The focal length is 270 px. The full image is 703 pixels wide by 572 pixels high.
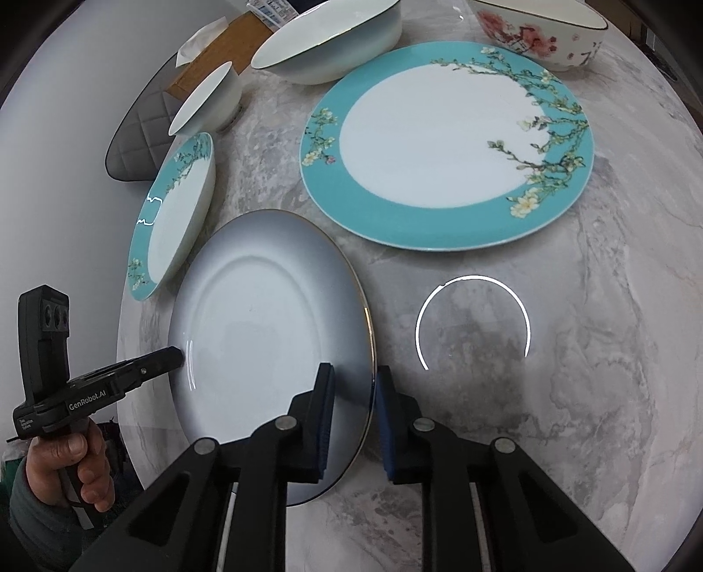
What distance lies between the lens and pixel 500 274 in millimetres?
106

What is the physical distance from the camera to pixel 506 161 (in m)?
0.11

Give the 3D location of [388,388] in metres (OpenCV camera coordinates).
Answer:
(0.015, 0.034, 0.107)

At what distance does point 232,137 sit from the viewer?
0.23m

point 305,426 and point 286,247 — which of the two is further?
point 286,247

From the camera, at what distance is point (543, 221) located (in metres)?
0.09

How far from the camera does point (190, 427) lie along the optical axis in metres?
0.19

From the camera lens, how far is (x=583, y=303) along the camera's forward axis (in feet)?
0.28

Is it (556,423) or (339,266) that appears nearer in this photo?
(556,423)

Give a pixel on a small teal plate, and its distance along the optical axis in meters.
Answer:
(172, 216), 0.264 meters

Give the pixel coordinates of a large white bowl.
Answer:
(330, 39)

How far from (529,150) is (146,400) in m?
0.43

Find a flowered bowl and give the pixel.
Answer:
(545,34)

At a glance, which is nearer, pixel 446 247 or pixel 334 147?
pixel 446 247

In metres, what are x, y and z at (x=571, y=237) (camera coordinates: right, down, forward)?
(0.102, -0.031, 0.091)

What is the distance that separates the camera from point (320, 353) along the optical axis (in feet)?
0.49

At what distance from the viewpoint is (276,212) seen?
0.577 ft

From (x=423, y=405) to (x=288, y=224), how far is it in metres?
0.14

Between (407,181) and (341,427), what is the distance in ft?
0.45

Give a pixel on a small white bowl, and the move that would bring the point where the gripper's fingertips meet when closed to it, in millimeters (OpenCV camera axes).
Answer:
(206, 99), offset (-151, -247, 57)

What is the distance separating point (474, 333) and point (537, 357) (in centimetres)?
3.1
